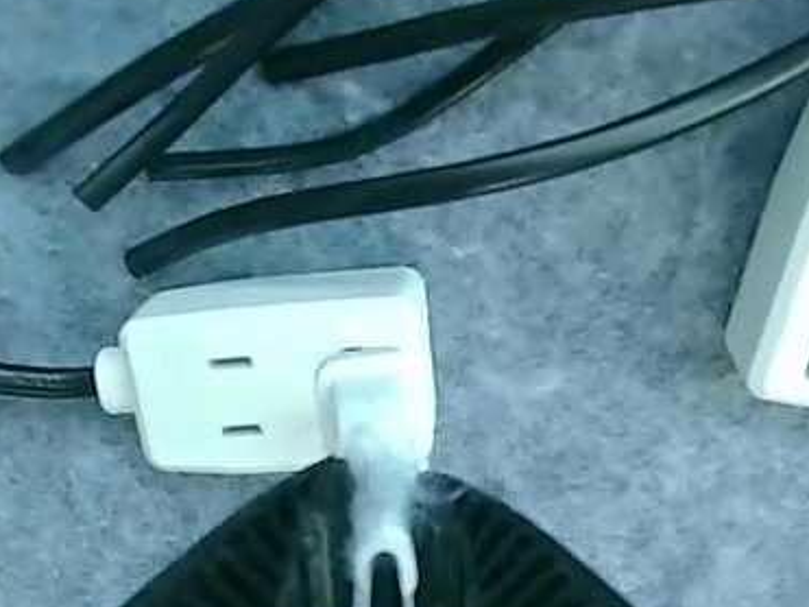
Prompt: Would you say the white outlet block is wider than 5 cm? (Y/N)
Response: N

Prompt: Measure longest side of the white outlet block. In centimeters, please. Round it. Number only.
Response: 6

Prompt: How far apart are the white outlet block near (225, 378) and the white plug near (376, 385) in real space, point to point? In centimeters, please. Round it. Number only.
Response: 3

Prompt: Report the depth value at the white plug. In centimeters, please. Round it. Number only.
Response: 15

